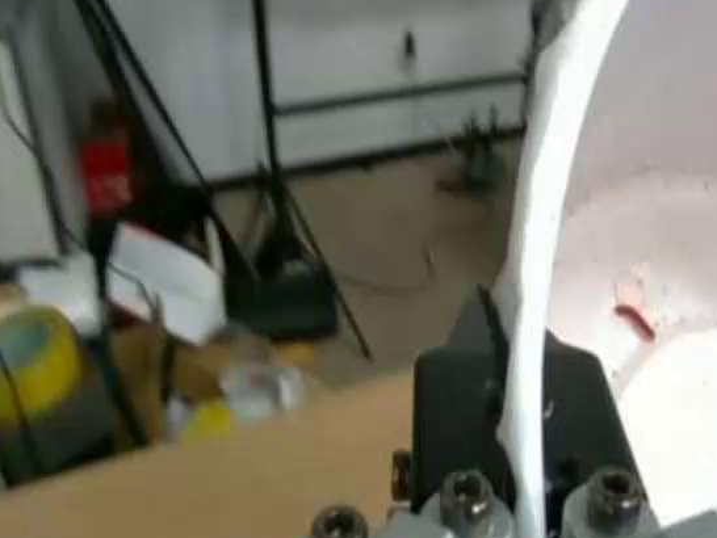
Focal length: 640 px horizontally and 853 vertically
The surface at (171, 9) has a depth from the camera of 2.6 m.
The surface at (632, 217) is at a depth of 0.2 m.
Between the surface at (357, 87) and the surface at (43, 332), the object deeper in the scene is the surface at (357, 87).
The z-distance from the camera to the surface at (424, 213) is 2.8 m.
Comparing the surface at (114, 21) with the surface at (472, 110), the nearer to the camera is the surface at (114, 21).
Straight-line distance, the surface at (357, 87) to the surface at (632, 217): 2.7 m.
